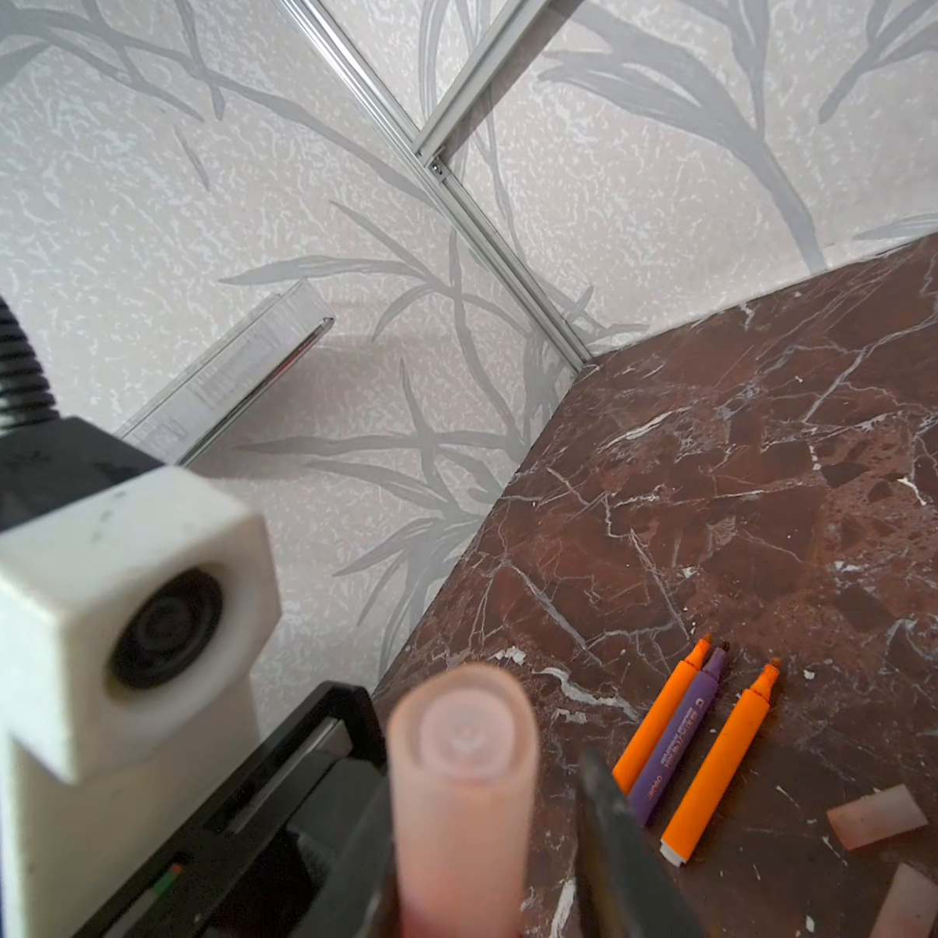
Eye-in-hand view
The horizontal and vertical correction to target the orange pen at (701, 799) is 12 cm right and 20 cm down.
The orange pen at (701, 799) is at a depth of 29 cm.
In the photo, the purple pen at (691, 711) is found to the right of the gripper.
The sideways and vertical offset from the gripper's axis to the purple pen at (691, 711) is 13 cm right and 19 cm down.
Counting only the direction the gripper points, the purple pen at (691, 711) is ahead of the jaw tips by 17 cm.
